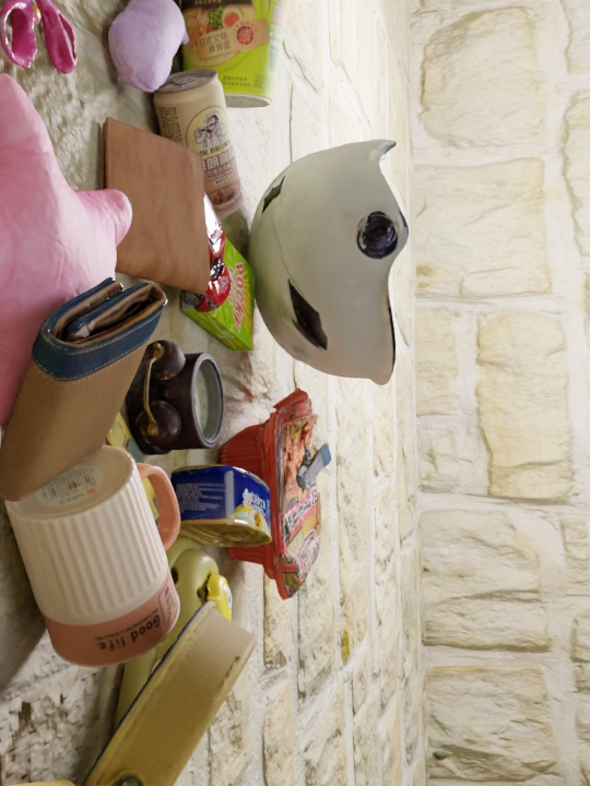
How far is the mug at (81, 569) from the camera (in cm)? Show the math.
Edge pixels: (103, 445), (103, 666)
Physical size ≈ 13.4 cm
Apparent size = 666 - 445 = 221 px
Focal length ≈ 1000 px
Distance from the camera = focal length * physical size / apparent size = 1000 * 13.4 / 221 = 60.6 cm
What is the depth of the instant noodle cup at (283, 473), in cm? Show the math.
Edge pixels: (277, 403), (295, 594)
Physical size ≈ 19.3 cm
Apparent size = sqrt((295 - 277)^2 + (594 - 403)^2) = 192 px
Distance from the camera = focal length * physical size / apparent size = 1000 * 19.3 / 192 = 100.5 cm
